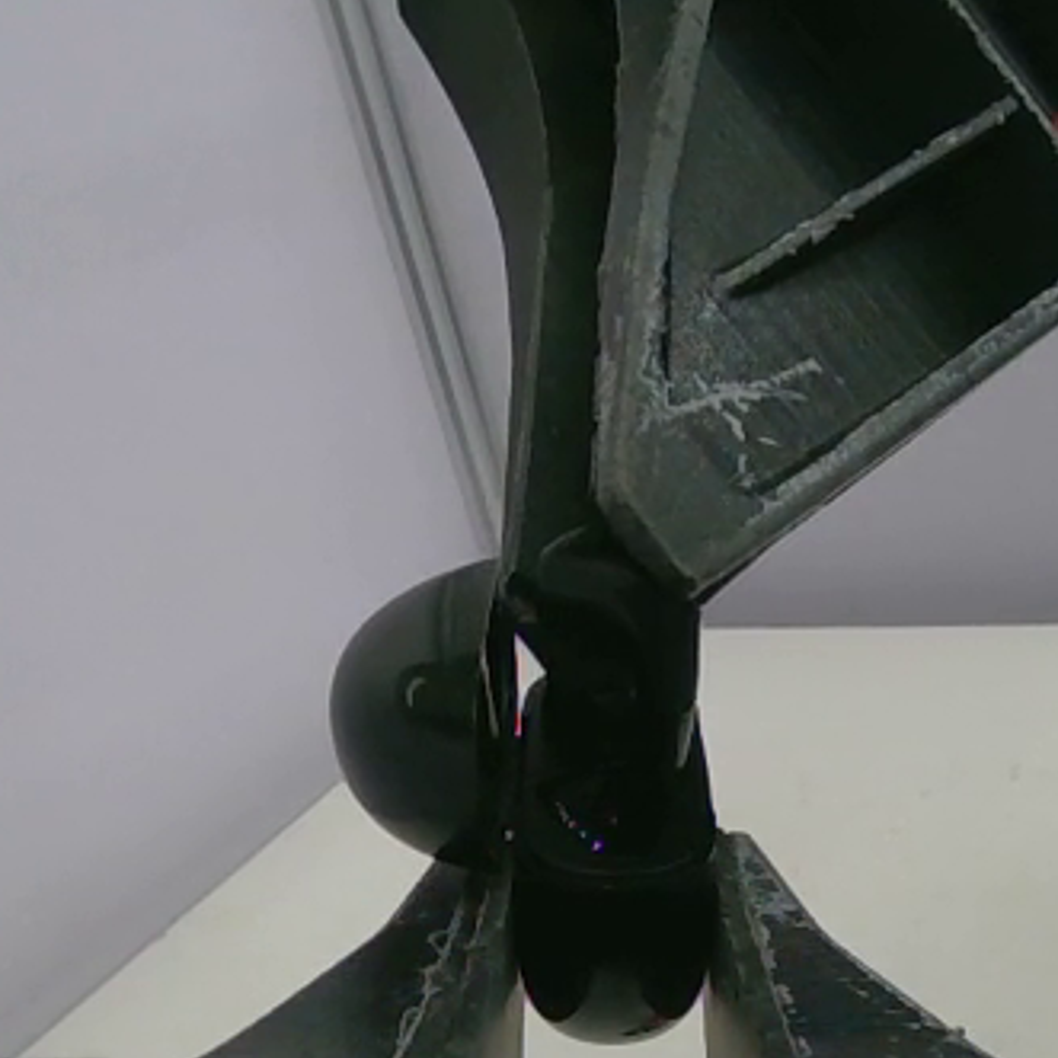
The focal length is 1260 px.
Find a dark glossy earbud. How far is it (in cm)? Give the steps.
Pixel: (413, 707)
Edges: (412, 590), (417, 849)
Size in the image = √((417 − 412)² + (849 − 590)²) = 259 px
Physical size ≈ 2.7 cm
Depth = focal length × physical size ÷ size in the image = 1260 × 2.7 ÷ 259 = 13.1 cm
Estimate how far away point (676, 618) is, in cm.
12.1
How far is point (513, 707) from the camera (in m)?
0.129
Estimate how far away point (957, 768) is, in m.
0.681
